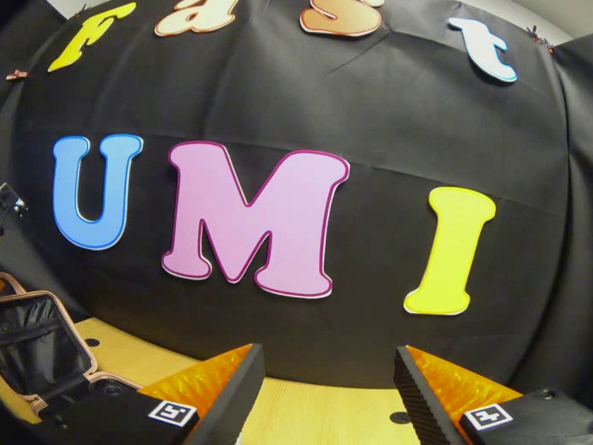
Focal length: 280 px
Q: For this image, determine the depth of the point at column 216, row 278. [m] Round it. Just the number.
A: 0.54
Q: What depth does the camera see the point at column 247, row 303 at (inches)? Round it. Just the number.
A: 21
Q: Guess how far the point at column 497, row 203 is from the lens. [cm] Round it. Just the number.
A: 50
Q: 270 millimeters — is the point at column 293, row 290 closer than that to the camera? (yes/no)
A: no
